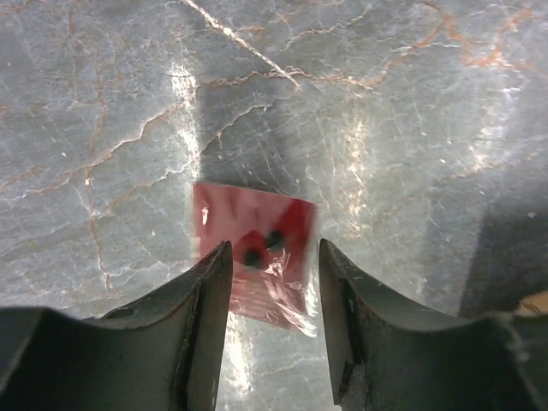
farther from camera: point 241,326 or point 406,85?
Point 241,326.
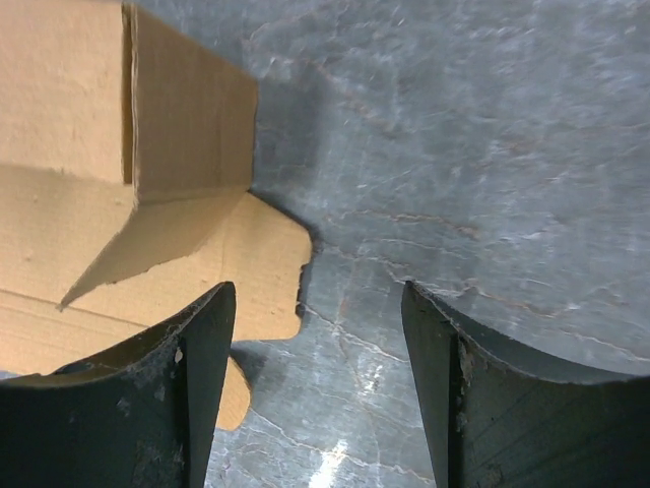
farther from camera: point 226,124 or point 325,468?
Point 325,468.
